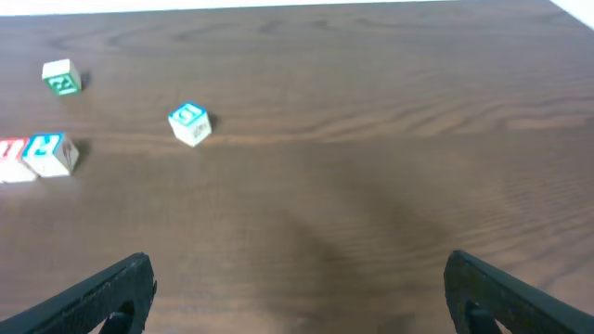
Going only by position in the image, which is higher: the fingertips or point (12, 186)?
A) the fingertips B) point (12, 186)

B) point (12, 186)

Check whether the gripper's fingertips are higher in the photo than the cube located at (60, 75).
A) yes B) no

B) no

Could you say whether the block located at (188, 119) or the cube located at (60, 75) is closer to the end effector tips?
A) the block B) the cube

A) the block

